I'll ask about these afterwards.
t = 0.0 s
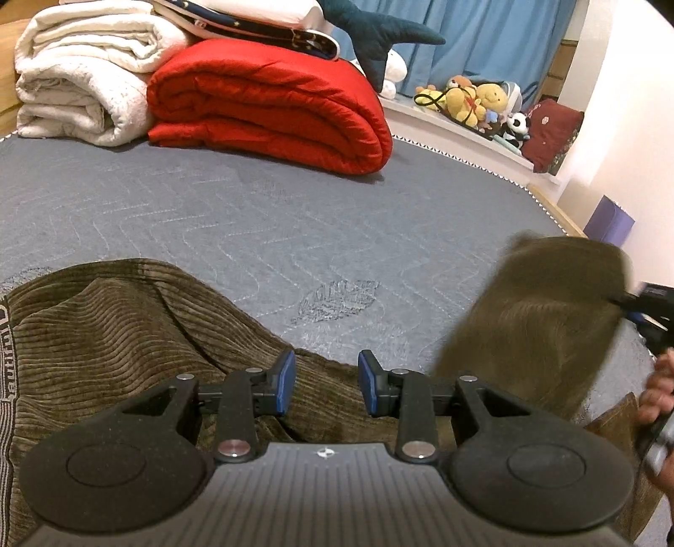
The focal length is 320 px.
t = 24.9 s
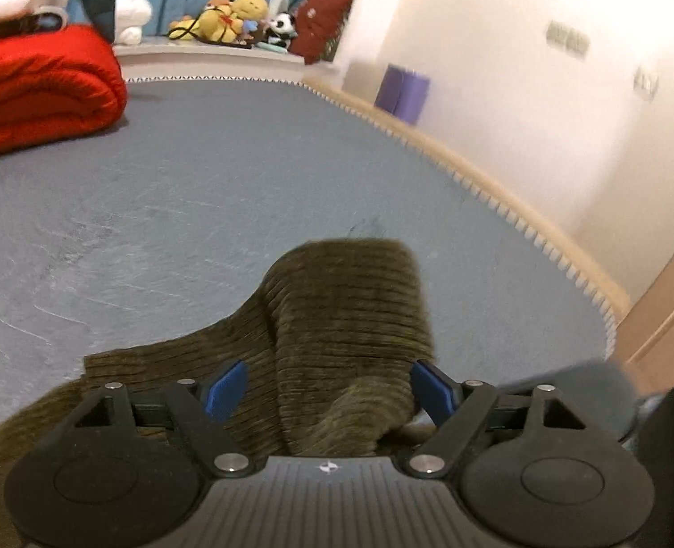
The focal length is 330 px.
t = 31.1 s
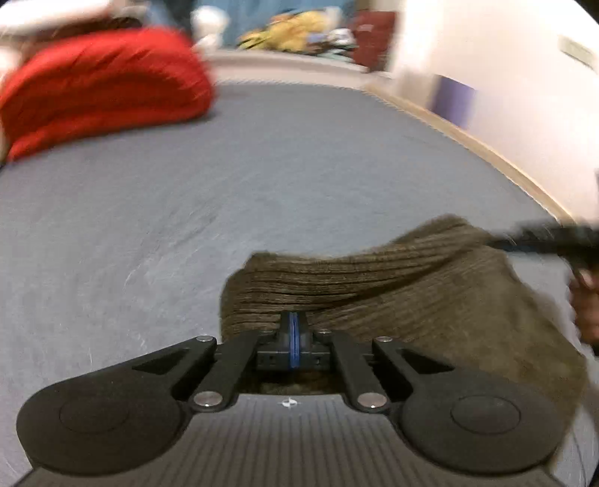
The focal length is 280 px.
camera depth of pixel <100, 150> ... 51.8 centimetres
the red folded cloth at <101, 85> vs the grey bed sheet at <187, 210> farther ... The red folded cloth
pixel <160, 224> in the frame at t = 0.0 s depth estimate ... 41.5 centimetres
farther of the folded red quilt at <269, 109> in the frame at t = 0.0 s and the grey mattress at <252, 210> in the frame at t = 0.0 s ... The folded red quilt
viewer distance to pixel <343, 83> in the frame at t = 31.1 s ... 128.7 centimetres
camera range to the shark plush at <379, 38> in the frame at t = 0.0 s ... 62.9 centimetres
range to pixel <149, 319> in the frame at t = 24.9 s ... 28.7 centimetres
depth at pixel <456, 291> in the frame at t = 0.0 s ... 46.6 centimetres
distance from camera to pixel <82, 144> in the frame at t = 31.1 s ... 54.7 centimetres
